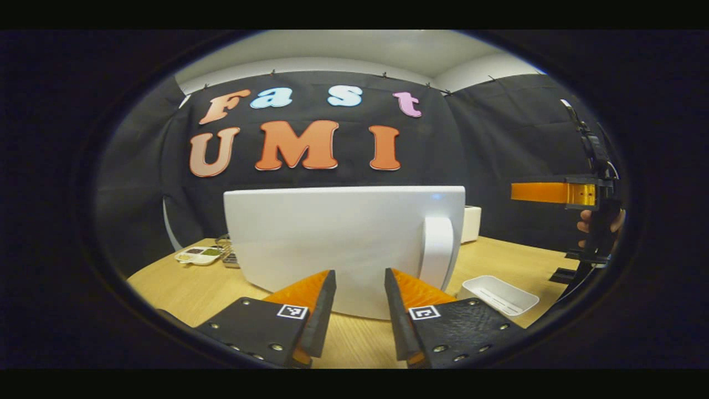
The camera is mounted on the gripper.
Question: Say the depth of the white rigid microwave door seen at (343,244). Use a full sentence.
Answer: The camera is separated from the white rigid microwave door seen at (343,244) by 19.0 cm.

Question: What distance separates the point at (286,117) from the camera? Use a full sentence.
Answer: The point at (286,117) appears at a camera distance of 72.8 cm.

Question: How far into the scene is the point at (297,208), counting from the camera? Use a full sentence.
Answer: The distance from the camera to the point at (297,208) is 19.8 cm.

Question: Which is farther out, the point at (256,250) or the point at (433,158)? Use a full sentence.
Answer: Of the point at (256,250) and the point at (433,158), the more distant from the viewpoint is the point at (433,158).

Question: How much farther off is the point at (272,147) than the point at (399,204)? Use a full sentence.
Answer: The depth offset of the point at (272,147) relative to the point at (399,204) is 55.2 cm.

Question: For this image, determine the depth of the point at (221,272). Use a full sentence.
Answer: Relative to the camera, the point at (221,272) sits at a depth of 33.9 cm.

